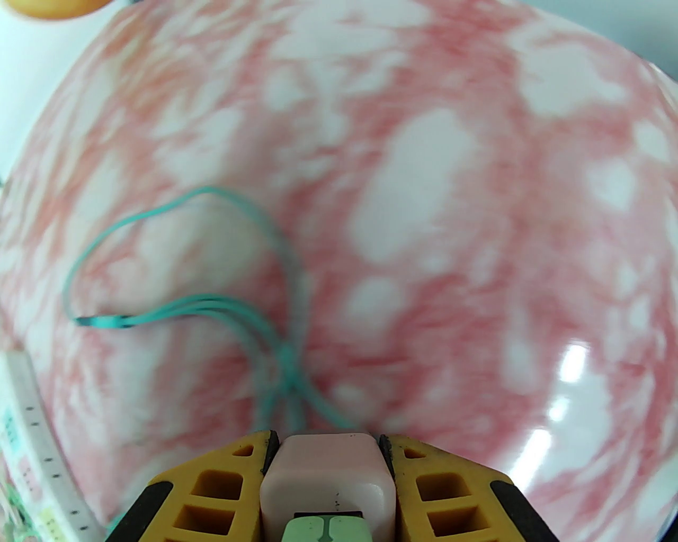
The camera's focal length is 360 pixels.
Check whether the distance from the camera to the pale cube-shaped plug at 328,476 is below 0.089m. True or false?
true

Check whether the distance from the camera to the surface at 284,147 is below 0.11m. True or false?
false

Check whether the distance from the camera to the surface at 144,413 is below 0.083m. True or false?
false

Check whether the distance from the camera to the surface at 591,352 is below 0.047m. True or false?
false

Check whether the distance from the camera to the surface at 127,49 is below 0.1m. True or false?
false

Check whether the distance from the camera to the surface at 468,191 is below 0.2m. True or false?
true

